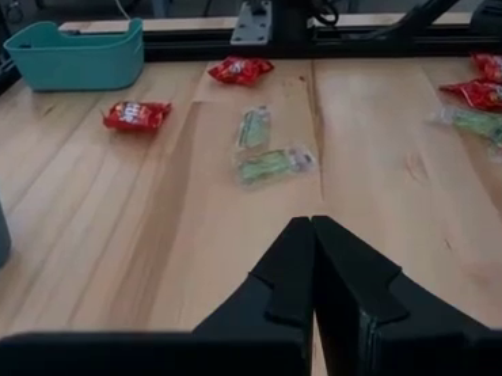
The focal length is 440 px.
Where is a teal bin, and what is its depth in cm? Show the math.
Pixel: (67, 63)
Opposite edges: (11, 58), (143, 54)
Size in the image = sqrt((143 - 11)**2 + (58 - 54)**2) = 132 px
Real size ~ 15.0 cm
Depth = focal length * real size / size in the image = 440 * 15.0 / 132 = 50.0 cm
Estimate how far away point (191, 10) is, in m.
3.250
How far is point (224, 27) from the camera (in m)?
0.648
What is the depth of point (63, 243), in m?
0.327
